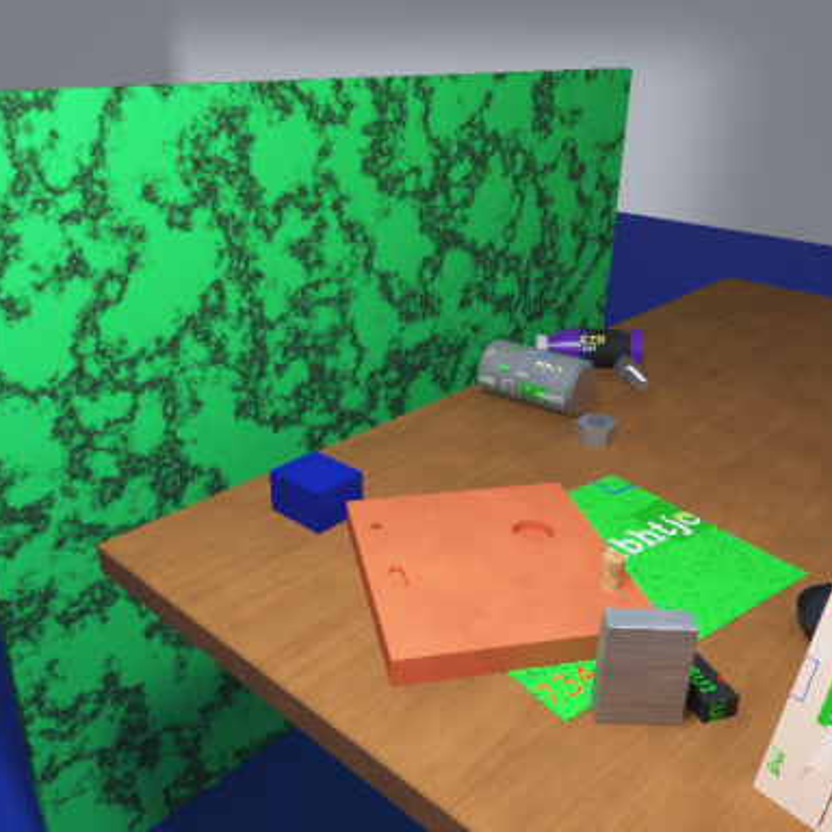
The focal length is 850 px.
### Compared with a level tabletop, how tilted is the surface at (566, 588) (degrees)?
about 0 deg

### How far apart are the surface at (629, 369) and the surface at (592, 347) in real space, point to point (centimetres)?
about 5.8 cm

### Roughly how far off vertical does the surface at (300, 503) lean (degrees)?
about 0 deg

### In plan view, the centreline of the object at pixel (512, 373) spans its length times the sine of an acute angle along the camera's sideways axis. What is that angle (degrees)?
about 54 deg

